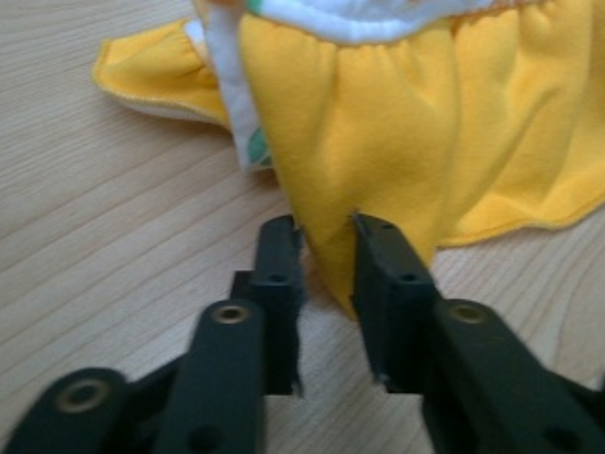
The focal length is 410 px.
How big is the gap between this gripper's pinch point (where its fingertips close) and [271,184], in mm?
36

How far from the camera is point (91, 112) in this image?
146 millimetres

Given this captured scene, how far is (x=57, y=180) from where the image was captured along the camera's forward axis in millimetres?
131

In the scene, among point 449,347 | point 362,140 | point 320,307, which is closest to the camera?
point 449,347

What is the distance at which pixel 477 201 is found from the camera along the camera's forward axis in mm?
134

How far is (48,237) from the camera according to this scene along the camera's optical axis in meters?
0.122

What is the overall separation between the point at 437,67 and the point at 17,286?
130mm

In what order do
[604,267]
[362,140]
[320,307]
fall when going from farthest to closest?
[604,267] → [320,307] → [362,140]

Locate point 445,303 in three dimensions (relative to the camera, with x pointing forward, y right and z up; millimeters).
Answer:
(72, 25, -13)

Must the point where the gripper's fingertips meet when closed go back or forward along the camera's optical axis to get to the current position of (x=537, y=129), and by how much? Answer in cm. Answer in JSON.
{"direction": "forward", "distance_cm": 2.0}

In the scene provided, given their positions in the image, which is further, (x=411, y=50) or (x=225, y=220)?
(x=225, y=220)

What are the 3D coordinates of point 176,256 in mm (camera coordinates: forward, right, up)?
(123, -38, -9)

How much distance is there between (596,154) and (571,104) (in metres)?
0.026

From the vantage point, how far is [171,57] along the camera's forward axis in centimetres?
13.5

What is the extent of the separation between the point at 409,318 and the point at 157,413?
0.147 ft

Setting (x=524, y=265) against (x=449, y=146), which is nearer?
(x=449, y=146)

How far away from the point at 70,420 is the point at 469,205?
120 millimetres

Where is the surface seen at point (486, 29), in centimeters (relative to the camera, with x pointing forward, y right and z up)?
(12.2, 5.4, 5.8)

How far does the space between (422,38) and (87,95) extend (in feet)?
0.391

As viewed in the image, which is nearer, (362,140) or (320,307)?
(362,140)

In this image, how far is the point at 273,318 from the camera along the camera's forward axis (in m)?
0.075

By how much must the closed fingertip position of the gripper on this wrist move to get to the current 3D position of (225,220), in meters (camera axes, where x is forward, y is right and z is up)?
(0.016, -0.029, 0.010)

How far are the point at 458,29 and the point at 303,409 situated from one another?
11.6 cm

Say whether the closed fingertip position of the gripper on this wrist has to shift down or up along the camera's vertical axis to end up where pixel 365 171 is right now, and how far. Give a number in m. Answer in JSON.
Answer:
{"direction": "up", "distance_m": 0.020}

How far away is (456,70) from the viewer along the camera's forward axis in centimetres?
11.0

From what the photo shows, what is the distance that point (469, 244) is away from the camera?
0.133 m

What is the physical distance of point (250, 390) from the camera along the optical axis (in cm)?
5.3
